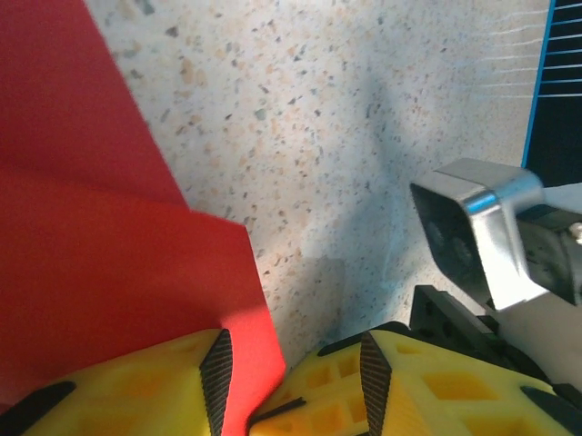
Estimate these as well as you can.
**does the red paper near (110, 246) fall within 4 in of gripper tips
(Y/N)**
Y

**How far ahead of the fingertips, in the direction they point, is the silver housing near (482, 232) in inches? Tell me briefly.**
0.8 in.

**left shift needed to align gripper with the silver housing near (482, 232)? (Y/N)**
N

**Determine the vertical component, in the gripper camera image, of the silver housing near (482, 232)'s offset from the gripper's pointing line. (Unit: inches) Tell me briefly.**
Should be 1.0 in up.

